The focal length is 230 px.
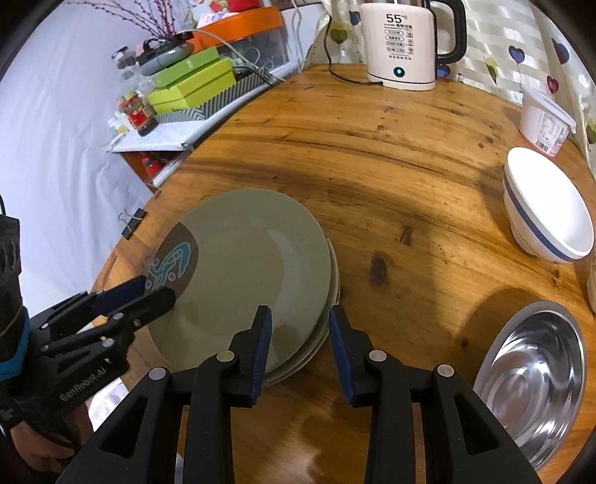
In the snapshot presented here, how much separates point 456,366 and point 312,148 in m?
0.259

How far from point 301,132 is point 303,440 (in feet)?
1.073

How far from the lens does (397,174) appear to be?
0.204 m

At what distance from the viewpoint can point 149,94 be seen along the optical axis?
0.458 m

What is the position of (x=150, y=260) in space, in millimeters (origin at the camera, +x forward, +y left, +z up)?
(226, 170, -9)

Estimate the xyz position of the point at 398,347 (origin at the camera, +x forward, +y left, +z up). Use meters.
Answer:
(0.132, -0.067, -0.062)

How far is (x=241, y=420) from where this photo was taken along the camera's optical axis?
5.01 inches

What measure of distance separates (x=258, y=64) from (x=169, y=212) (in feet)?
1.731

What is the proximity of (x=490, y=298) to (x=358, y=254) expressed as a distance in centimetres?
11.6

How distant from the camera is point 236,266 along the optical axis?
159 millimetres

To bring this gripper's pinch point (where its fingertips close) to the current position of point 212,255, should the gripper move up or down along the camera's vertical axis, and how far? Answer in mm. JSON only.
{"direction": "up", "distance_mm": 34}

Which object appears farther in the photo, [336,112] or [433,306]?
[336,112]

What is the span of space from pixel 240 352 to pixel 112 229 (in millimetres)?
1165

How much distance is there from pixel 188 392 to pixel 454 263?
0.608ft

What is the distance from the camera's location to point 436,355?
0.121m

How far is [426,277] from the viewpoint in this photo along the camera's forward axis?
0.150 metres

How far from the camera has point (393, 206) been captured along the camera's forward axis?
0.186 meters

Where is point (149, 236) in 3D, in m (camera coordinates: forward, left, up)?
(0.248, 0.188, 0.021)

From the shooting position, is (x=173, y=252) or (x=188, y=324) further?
(x=173, y=252)

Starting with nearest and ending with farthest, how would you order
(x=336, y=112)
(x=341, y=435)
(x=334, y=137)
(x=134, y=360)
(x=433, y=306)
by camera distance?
(x=341, y=435), (x=433, y=306), (x=134, y=360), (x=334, y=137), (x=336, y=112)

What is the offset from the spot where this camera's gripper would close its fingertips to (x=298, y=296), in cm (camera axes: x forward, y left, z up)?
(0.5, 0.1, 1.1)

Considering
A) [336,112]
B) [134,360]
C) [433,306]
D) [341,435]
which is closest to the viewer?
[341,435]

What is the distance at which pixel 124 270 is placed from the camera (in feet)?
0.763

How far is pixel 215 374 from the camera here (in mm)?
65

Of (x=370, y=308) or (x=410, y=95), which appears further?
(x=410, y=95)

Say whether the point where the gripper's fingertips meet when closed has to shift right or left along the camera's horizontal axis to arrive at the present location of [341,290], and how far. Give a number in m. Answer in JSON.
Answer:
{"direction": "right", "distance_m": 0.030}

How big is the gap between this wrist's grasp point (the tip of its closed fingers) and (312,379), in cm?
4.8
